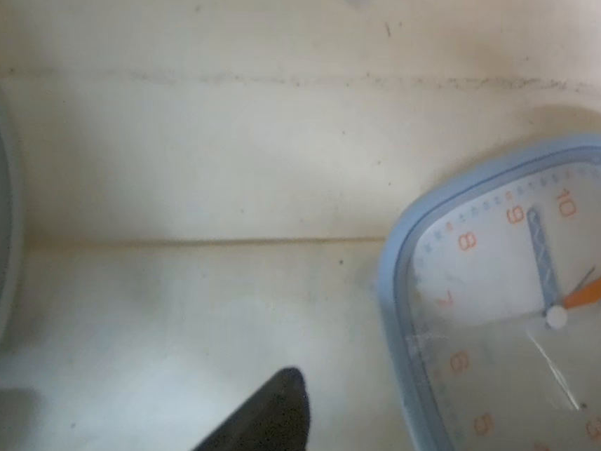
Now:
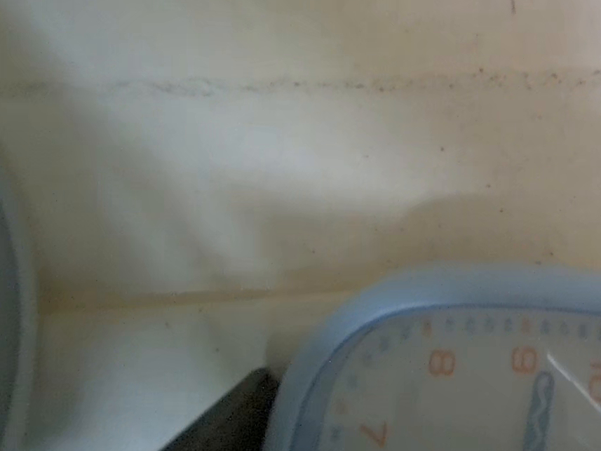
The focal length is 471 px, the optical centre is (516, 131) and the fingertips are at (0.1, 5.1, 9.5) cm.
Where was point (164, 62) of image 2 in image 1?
[143, 57]
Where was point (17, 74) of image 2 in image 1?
[35, 62]
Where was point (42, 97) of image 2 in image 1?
[51, 78]
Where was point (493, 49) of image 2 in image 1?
[376, 60]
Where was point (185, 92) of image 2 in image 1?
[156, 80]
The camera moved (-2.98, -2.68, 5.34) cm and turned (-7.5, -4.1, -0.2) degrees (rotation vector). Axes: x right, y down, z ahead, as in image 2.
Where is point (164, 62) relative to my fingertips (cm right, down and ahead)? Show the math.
Same point in image 1: (143, 57)
Lens distortion: small
With the camera's turn undone = (143, 57) rotated by (7.5, 4.1, 0.2) degrees = (186, -3)
Disparity in y = -3 - 62 = -65 px
Pixels from centre = -3 - 131 = -134 px
Depth = (focal length × move down - pixels from centre × move ahead) / disparity = (471 × (-2.68) - (-134) × 5.34) / (-65) = (-1262.28 - (-715.56)) / (-65) = -546.72 / (-65) = 8.4 cm
Right of the camera = (x - centre x) × depth / focal length = (164 - 516) × 8.4 / 471 = -6.3 cm
Down from the camera = (y - centre y) × depth / focal length = (62 - 131) × 8.4 / 471 = -1.2 cm
Offset = (right, down, depth) - fingertips = (-6.3, -1.2, 8.4) - (0.1, 5.1, 9.5) = (-6.4, -6.3, -1.1) cm
Between the fingers? no
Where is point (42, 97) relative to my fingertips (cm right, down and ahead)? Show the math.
Same point in image 1: (51, 78)
Lens distortion: small
With the camera's turn undone = (51, 78) rotated by (7.5, 4.1, 0.2) degrees = (104, 18)
Disparity in y = 18 - 97 = -79 px
Pixels from centre = 18 - 131 = -113 px
Depth = (focal length × move down - pixels from centre × move ahead) / disparity = (471 × (-2.68) - (-113) × 5.34) / (-79) = (-1262.28 - (-603.42)) / (-79) = -658.86 / (-79) = 8.3 cm
Right of the camera = (x - centre x) × depth / focal length = (42 - 516) × 8.3 / 471 = -8.4 cm
Down from the camera = (y - centre y) × depth / focal length = (97 - 131) × 8.3 / 471 = -0.6 cm
Offset = (right, down, depth) - fingertips = (-8.4, -0.6, 8.3) - (0.1, 5.1, 9.5) = (-8.5, -5.7, -1.2) cm
Between the fingers? no
